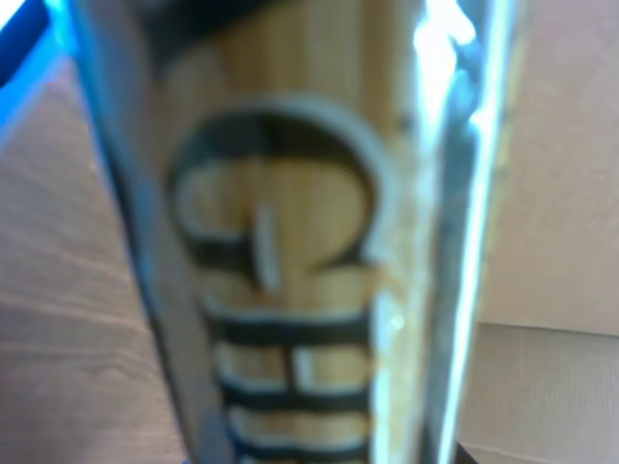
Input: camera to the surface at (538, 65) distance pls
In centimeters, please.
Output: 21.5 cm
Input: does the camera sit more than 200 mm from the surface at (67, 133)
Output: nope
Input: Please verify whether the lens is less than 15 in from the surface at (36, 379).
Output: yep
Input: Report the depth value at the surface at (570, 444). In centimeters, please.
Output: 59.2 cm
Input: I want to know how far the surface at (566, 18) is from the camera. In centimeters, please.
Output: 18.8 cm
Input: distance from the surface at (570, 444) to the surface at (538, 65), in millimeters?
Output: 611 mm
